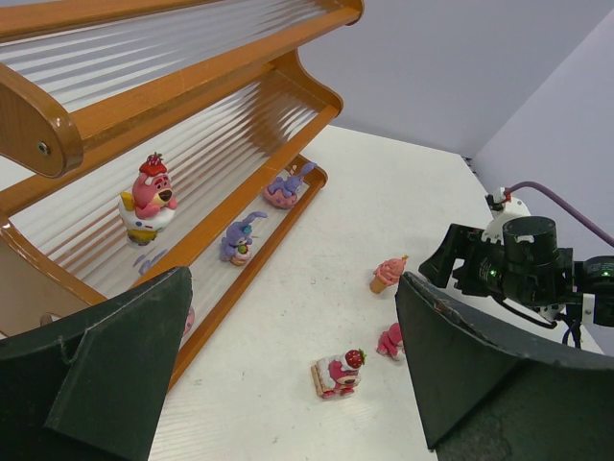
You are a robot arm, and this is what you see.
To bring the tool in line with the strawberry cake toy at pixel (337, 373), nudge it right.
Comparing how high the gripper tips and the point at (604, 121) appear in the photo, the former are lower.
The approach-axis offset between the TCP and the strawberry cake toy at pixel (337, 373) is 0.072 metres.
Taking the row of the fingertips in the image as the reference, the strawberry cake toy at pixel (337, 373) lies below it.
